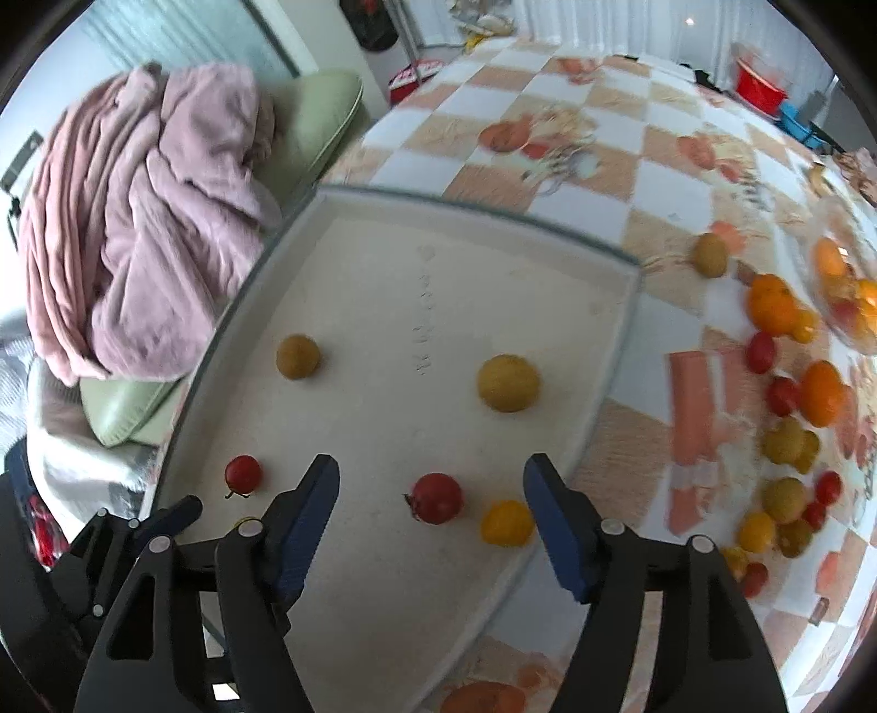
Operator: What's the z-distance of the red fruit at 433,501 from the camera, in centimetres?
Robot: approx. 13.4 cm
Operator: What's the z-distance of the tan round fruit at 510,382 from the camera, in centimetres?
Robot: approx. 13.8 cm
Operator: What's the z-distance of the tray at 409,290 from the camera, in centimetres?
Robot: approx. 18.8 cm
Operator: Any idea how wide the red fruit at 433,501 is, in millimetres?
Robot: approx. 23 mm
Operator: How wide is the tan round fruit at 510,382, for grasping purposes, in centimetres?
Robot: approx. 2.7 cm
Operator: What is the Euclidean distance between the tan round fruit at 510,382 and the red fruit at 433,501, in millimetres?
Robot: approx. 59 mm
